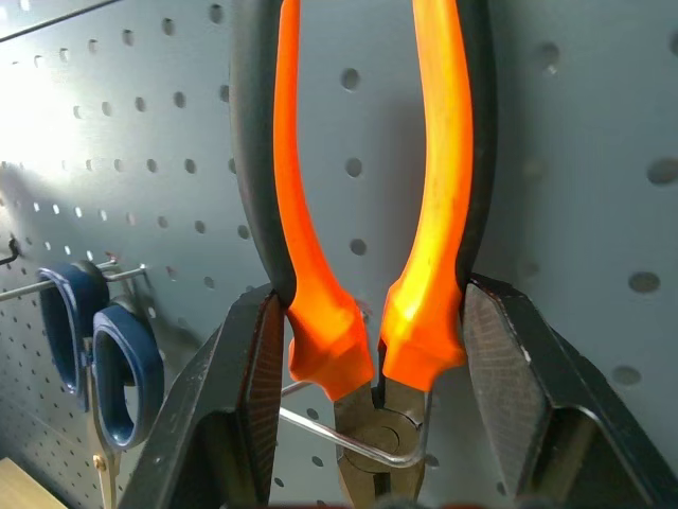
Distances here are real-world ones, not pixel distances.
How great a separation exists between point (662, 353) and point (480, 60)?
79 millimetres

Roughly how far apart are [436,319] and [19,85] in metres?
0.244

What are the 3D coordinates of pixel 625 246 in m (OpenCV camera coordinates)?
(0.066, -0.002, 0.093)

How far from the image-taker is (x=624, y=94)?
0.279 feet

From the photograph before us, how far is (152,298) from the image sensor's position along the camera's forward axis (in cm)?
20.1

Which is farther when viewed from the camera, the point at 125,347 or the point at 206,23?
the point at 125,347

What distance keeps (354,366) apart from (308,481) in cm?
11.3

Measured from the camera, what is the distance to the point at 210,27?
13.3 cm

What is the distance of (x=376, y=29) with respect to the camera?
10.5 centimetres

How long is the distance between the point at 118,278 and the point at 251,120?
16.0 centimetres

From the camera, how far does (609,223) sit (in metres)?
0.093

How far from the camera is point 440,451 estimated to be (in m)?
0.133

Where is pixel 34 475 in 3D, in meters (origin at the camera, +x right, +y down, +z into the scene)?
(-0.314, 0.232, 0.433)

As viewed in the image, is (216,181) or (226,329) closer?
(226,329)

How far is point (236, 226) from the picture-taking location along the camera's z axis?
0.154m

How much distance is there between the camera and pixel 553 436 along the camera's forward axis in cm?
6.3

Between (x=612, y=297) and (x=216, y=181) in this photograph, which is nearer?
(x=612, y=297)
